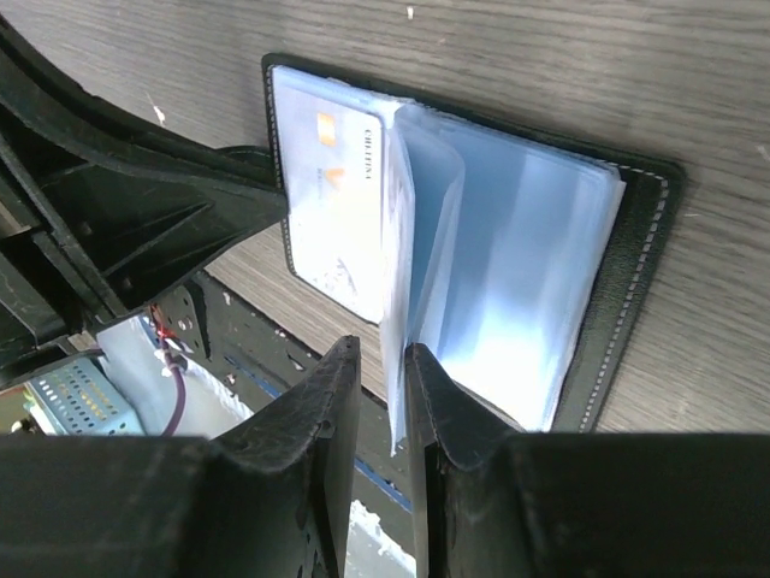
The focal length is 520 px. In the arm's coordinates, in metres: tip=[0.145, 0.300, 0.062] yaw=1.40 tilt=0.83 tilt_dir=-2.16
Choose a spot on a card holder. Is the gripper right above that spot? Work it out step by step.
Card holder: pixel (528, 282)
Going straight down, the gripper lands at: (465, 296)
Offset right in the image ≈ 0.021 m
Offset up in the image ≈ 0.015 m
Image right, in the arm's axes = (cos(yaw), sin(yaw)) = (cos(1.40), sin(1.40)) = (0.170, 0.985)
Image up, in the arm's axes = (-sin(yaw), cos(yaw)) = (-0.985, 0.170)
Move = offset right * image right + offset up * image up = 0.021 * (0.170, 0.985) + 0.015 * (-0.985, 0.170) = (-0.011, 0.023) m
Target = tip + move = (0.145, 0.300) + (-0.011, 0.023) = (0.134, 0.323) m
Distance to move = sqrt((-0.011)^2 + 0.023^2) = 0.025 m
Lined up (within 0.02 m)? 0.025 >= 0.02, so no
